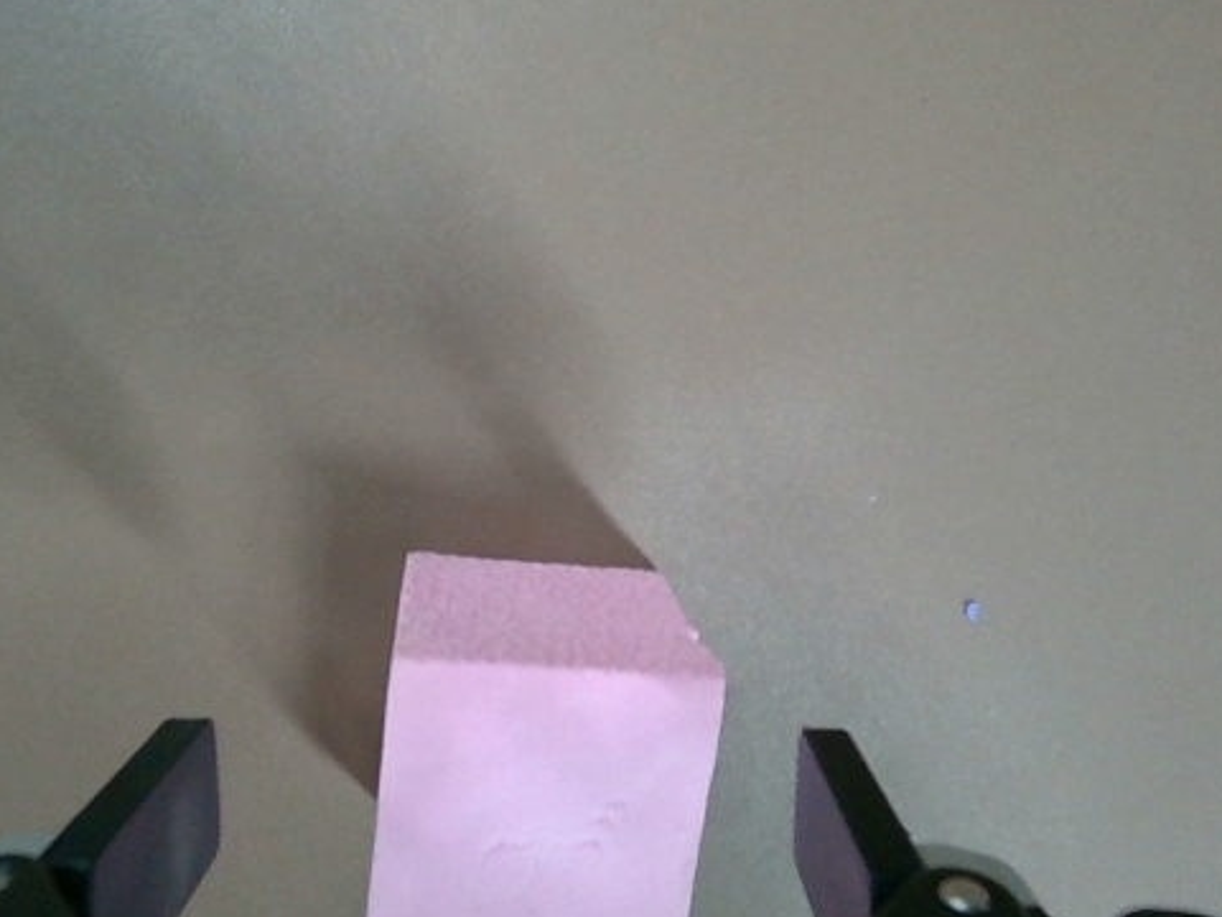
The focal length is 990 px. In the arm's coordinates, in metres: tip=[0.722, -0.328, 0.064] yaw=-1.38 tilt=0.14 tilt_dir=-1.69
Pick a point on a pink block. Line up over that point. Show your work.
Pink block: pixel (551, 778)
Spot straight below the gripper: (504, 749)
Error right in the picture ≈ 0.008 m
Error up in the picture ≈ -0.006 m
Picture right, in the arm's axes = (cos(yaw), sin(yaw)) = (cos(-1.38), sin(-1.38)) = (0.190, -0.982)
Picture up, in the arm's axes = (-sin(yaw), cos(yaw)) = (0.982, 0.190)
Move = error right * picture right + error up * picture up = 0.008 * (0.190, -0.982) + (-0.006) * (0.982, 0.190) = (-0.004, -0.009) m
New position = tip + move = (0.722, -0.328) + (-0.004, -0.009) = (0.718, -0.337) m
Distance to move = sqrt((-0.004)^2 + (-0.009)^2) = 0.010 m
Lined up already (within 0.02 m)? 0.010 < 0.02, so yes
